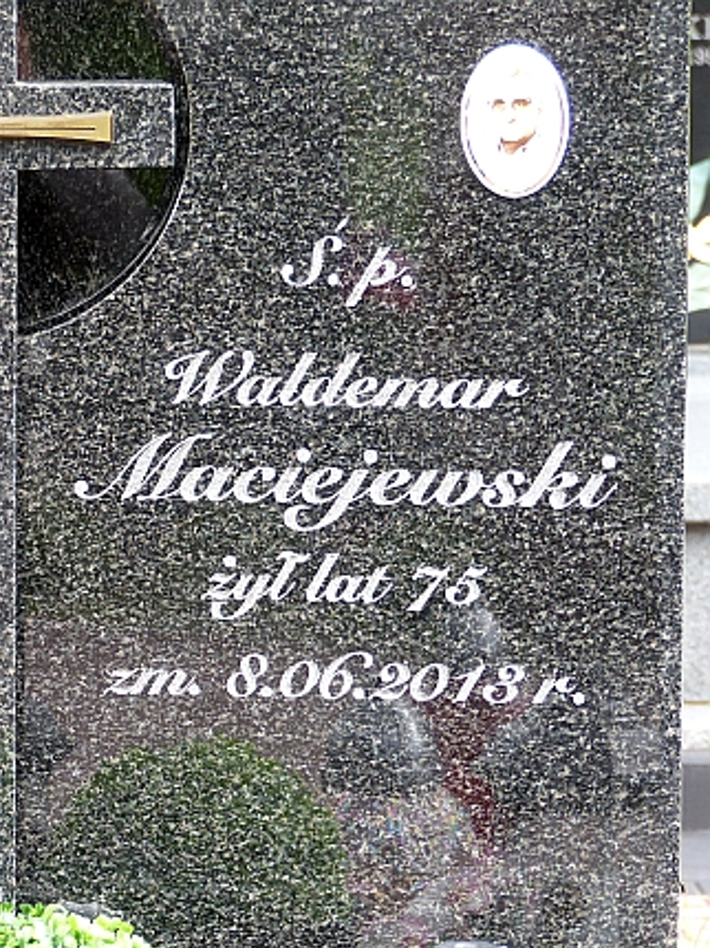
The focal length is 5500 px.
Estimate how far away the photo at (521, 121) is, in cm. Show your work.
Opposite edges: (514, 43), (514, 199)
Physical size ≈ 14.4 cm
Size in pixels = 199 - 43 = 156 px
Distance from the camera = focal length * physical size / size in pixels = 5500 * 14.4 / 156 = 507.7 cm
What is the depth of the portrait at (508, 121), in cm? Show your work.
Opposite edges: (514, 43), (514, 198)
Physical size ≈ 14.4 cm
Size in pixels = 198 - 43 = 155 px
Distance from the camera = focal length * physical size / size in pixels = 5500 * 14.4 / 155 = 511.0 cm
